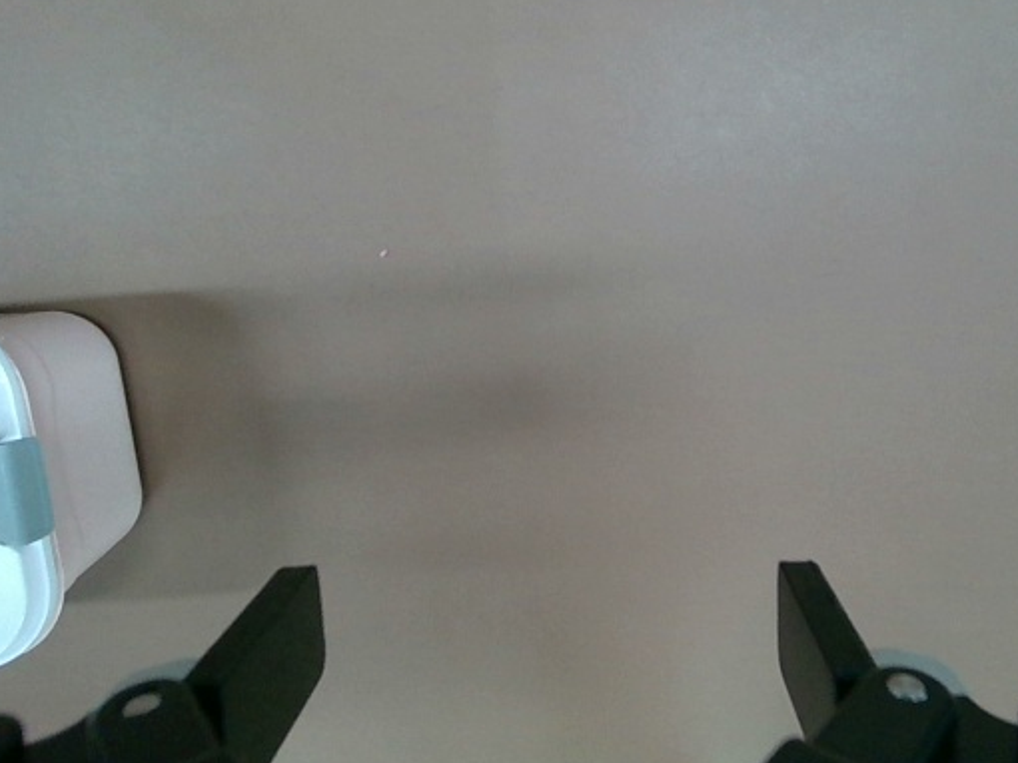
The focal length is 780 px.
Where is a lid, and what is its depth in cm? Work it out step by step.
Location: (8, 564)
Endpoints: (9, 362), (9, 660)
Span in pixels = 660 − 362 = 298 px
Actual span ≈ 19.6 cm
Distance from the camera = focal length × actual span ÷ span in pixels = 780 × 19.6 ÷ 298 = 51.3 cm
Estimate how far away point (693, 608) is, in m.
0.632
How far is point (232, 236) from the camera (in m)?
0.596
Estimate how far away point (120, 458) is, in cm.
59.3
